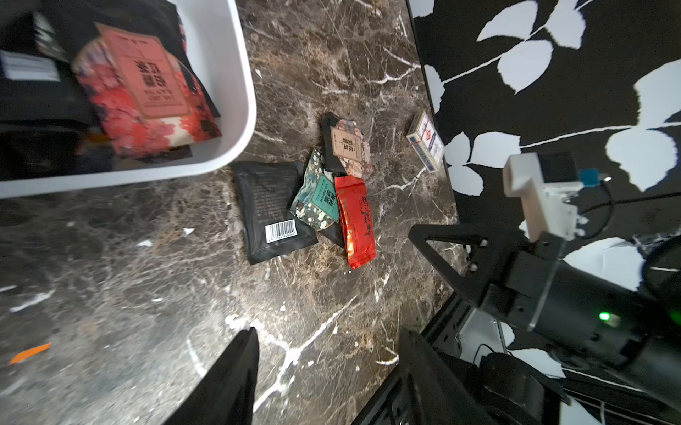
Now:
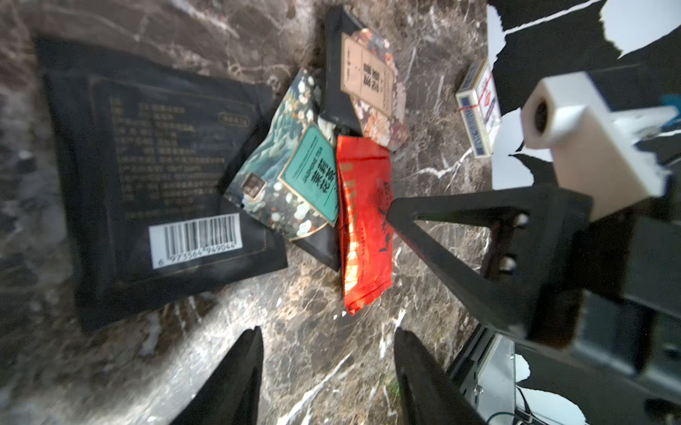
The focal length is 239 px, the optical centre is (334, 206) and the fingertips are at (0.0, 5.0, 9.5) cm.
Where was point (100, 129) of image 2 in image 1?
[249, 191]
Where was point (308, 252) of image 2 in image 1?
[326, 237]
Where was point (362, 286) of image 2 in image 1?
[358, 255]
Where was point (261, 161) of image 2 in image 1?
[301, 194]
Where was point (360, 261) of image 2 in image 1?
[354, 240]
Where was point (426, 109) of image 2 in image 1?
[385, 150]
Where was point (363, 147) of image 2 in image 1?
[348, 180]
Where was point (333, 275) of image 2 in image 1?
[341, 250]
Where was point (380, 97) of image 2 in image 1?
[354, 153]
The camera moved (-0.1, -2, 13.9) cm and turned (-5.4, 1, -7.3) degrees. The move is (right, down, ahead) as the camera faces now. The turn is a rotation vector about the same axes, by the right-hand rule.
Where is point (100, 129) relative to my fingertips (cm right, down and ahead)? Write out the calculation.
Same point in image 1: (249, 191)
Lens distortion: small
Corrected for the turn = (249, 191) rotated by (5.4, -1, 7.3) degrees = (247, 157)
Parallax in x = 247 - 100 = 147 px
Pixels from centre = 247 - 334 = -87 px
Depth = (focal length * move right - pixels from centre * move ahead) / parallax = (239 * (-0.1) - (-87) * 13.9) / 147 = (-23.9 - (-1209.3)) / 147 = 1185.4 / 147 = 8.1 cm
Right of the camera = (x - centre x) * depth / focal length = (100 - 334) * 8.1 / 239 = -7.9 cm
Down from the camera = (y - centre y) * depth / focal length = (129 - 206) * 8.1 / 239 = -2.6 cm
From the fingertips = (right, down, depth) - fingertips = (-7.9, -2.6, 8.1) - (0.0, 5.0, 9.5) = (-7.9, -7.6, -1.4) cm
Between the fingers? no
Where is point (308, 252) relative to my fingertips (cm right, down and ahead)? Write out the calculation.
Same point in image 1: (326, 237)
Lens distortion: small
Corrected for the turn = (326, 237) rotated by (5.4, -1, 7.3) degrees = (319, 213)
Parallax in y = 213 - 252 = -39 px
Pixels from centre = 213 - 206 = 7 px
Depth = (focal length * move down - pixels from centre * move ahead) / parallax = (239 * (-2) - 7 * 13.9) / (-39) = (-478 - 97.3) / (-39) = -575.3 / (-39) = 14.8 cm
Right of the camera: about -1.6 cm
Down from the camera: about 2.6 cm
From the fingertips = (right, down, depth) - fingertips = (-1.6, 2.6, 14.8) - (0.0, 5.0, 9.5) = (-1.6, -2.4, 5.3) cm
Between the fingers? no
